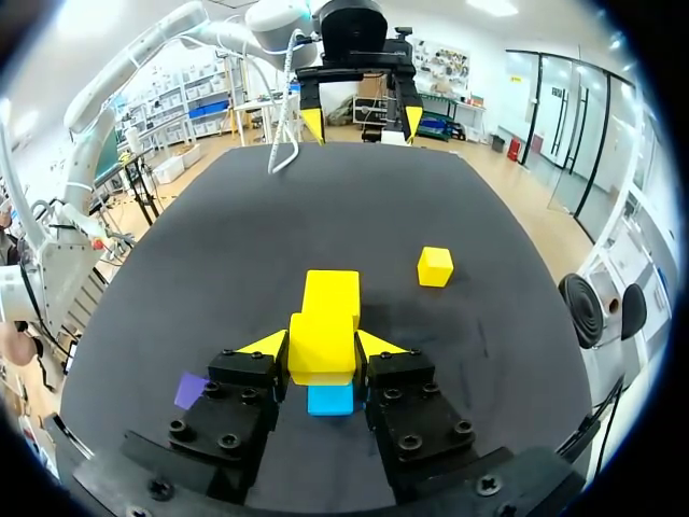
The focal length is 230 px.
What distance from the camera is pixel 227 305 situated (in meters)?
0.214

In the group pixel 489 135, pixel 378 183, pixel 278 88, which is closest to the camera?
pixel 378 183

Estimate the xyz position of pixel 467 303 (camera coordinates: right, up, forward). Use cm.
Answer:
(14.7, -5.6, 20.7)

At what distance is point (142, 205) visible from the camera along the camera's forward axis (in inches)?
44.52

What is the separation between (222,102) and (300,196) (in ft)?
14.510

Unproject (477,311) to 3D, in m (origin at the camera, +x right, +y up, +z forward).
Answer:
(0.156, -0.065, 0.198)

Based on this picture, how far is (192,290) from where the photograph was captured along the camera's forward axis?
0.227 metres

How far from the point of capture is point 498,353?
16.0cm

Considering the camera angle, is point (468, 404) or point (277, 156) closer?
point (468, 404)

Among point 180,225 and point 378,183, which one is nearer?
point 180,225

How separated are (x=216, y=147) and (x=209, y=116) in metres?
1.111

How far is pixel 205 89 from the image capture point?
9.934 ft

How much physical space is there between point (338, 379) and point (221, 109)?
4.689 m

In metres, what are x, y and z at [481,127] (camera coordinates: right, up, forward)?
(3.082, 2.495, 3.358)

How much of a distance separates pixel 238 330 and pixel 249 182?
0.305 metres

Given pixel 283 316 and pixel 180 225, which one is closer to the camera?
pixel 283 316

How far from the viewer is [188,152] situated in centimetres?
251.8

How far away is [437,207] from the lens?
337mm

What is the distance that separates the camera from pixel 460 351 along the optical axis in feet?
0.556

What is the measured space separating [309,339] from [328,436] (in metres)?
0.103

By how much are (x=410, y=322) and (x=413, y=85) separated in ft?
0.828

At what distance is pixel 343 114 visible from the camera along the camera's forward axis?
3509mm

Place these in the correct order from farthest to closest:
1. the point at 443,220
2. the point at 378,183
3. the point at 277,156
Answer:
the point at 277,156, the point at 378,183, the point at 443,220
